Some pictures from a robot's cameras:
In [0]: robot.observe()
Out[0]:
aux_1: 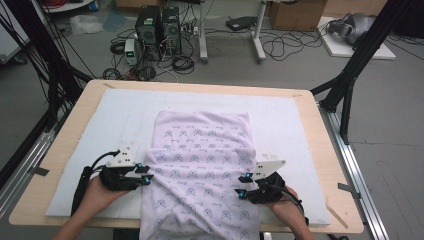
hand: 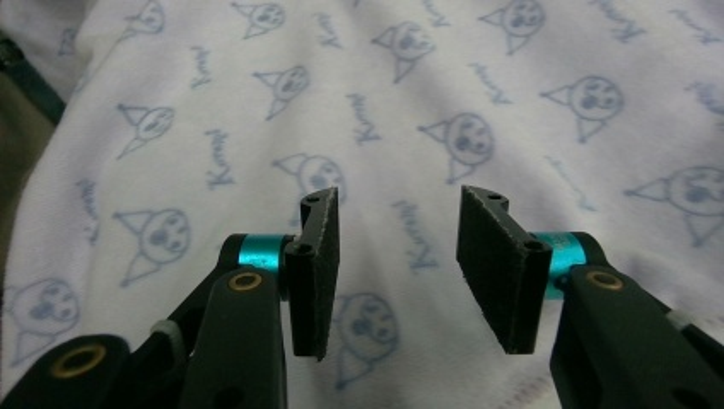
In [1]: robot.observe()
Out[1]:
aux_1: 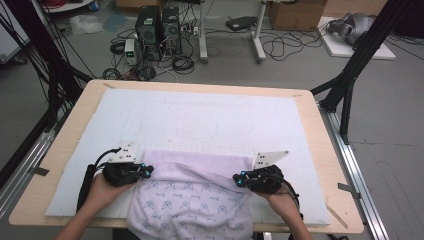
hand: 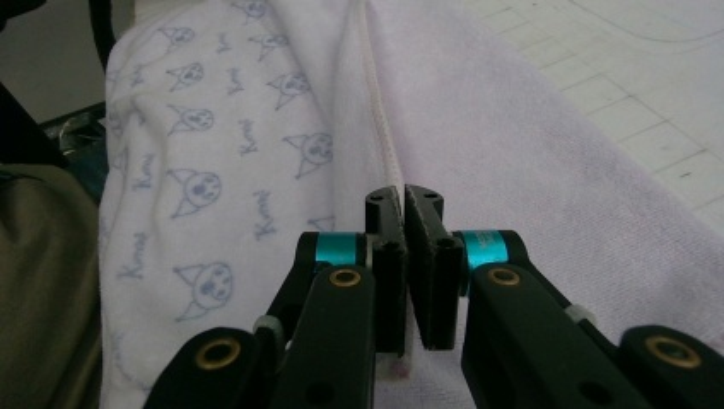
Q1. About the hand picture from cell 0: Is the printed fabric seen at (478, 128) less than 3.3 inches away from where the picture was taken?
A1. no

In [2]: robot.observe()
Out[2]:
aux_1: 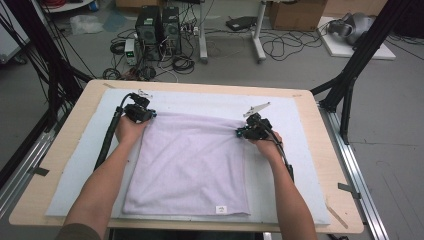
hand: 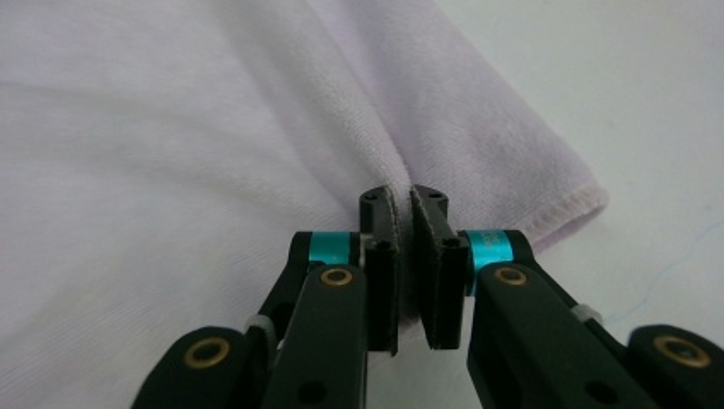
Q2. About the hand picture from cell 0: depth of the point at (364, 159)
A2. It's 6.9 inches away.

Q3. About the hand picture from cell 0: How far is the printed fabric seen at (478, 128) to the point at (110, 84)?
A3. About 7.5 inches, straight-line.

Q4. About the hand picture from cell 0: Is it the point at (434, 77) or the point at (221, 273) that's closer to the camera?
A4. The nearer one is the point at (221, 273).

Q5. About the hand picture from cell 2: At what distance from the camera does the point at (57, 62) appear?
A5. About 5.6 inches from the camera.

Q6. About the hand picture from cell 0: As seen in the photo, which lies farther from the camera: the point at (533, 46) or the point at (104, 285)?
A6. The point at (533, 46), it's more distant.

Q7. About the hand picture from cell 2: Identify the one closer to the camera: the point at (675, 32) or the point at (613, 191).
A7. It's the point at (613, 191).

